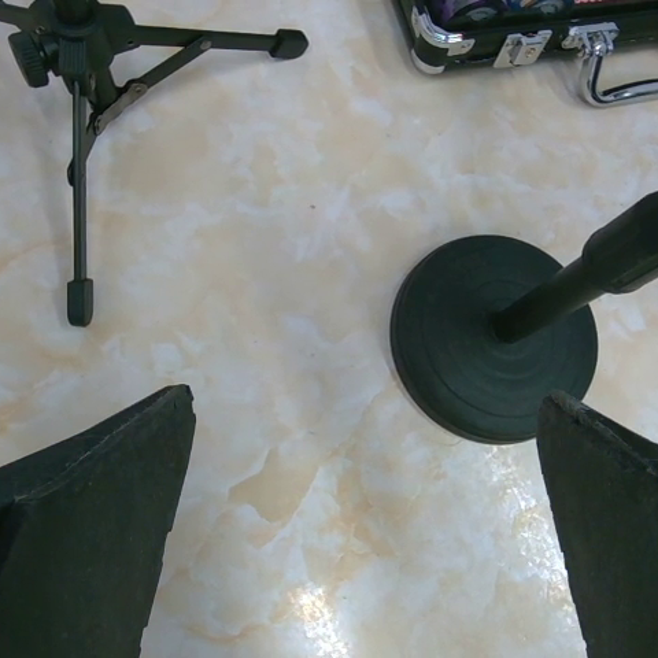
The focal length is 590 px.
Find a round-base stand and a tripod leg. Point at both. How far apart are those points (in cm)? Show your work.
Round-base stand: pixel (480, 380), depth ≈ 29.1 cm
Tripod leg: pixel (81, 288), depth ≈ 26.9 cm
Gap across the image ≈ 19.1 cm
Depth gap = 29.1 - 26.9 = 2.2 cm
Straight-line distance = sqrt(gap across the image^2 + depth gap^2) = sqrt(19.1^2 + 2.2^2) = 19.2 cm
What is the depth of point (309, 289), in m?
0.30
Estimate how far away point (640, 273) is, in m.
0.19
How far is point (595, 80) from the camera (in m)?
0.35
